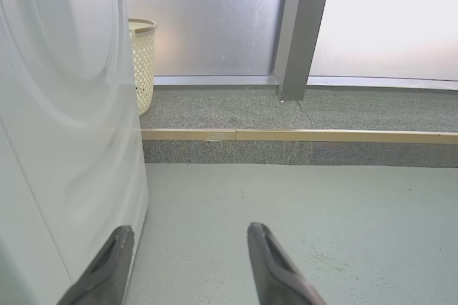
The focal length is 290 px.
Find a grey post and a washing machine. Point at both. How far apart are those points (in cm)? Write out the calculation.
Grey post: at (297, 40), depth ≈ 89.1 cm
Washing machine: at (8, 158), depth ≈ 21.3 cm
Difference in the image plane ≈ 65.0 cm
Depth difference = 89.1 - 21.3 = 67.8 cm
Straight-line distance = √(difference in the image plane² + depth difference²) = √(65.0² + 67.8²) = 93.9 cm
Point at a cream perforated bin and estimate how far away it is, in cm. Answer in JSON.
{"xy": [142, 63], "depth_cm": 77.9}
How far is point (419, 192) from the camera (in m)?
0.822
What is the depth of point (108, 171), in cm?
42.8
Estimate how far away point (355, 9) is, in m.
0.916
